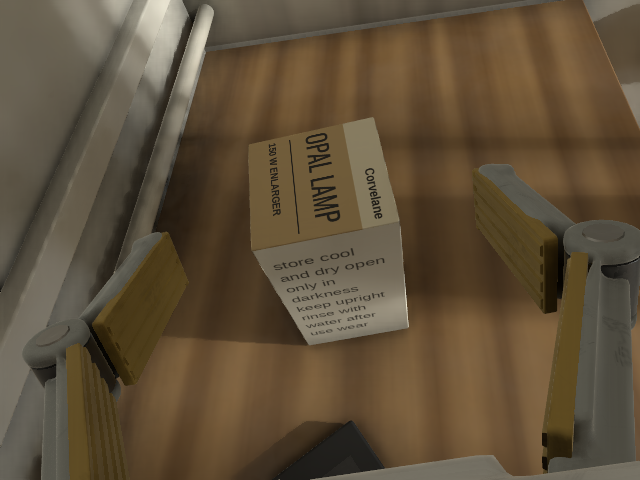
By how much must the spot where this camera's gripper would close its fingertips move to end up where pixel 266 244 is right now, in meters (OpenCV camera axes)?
(-0.025, 0.002, 0.039)

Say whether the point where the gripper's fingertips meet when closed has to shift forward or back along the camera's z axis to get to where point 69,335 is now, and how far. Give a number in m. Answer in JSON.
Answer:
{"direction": "back", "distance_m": 0.047}

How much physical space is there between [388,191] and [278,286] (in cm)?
7.5

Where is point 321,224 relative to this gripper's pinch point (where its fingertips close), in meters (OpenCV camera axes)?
(0.000, -0.007, 0.039)

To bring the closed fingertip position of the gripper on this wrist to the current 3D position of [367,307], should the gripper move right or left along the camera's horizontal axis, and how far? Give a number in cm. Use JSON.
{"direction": "right", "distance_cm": 2.7}

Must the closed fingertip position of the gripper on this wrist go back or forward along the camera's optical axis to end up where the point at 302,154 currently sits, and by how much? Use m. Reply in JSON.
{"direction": "forward", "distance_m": 0.065}

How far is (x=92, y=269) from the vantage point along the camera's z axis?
0.315 meters

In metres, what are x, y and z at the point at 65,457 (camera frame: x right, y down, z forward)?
(-0.048, 0.041, 0.088)

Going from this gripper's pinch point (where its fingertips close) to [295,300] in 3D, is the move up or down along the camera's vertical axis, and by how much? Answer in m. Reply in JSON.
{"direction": "down", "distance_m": 0.033}

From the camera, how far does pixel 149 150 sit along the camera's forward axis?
395 mm

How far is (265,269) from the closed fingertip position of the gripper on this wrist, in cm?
6.2

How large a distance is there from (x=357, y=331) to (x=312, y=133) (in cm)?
13.2

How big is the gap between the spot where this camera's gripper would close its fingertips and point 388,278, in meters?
0.085

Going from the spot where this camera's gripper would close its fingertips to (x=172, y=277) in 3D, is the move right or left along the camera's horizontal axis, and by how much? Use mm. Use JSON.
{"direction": "left", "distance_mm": 56}

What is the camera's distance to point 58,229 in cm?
26.5

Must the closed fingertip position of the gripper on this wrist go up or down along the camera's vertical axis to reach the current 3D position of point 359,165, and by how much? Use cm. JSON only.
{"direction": "up", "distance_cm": 3.6}

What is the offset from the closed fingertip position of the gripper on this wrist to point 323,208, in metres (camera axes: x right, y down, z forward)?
(0.001, -0.014, 0.044)

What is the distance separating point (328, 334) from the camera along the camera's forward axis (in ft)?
0.989

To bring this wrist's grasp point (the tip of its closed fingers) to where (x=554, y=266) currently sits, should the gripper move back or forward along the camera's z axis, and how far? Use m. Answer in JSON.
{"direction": "back", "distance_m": 0.051}

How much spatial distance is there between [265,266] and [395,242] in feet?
0.206
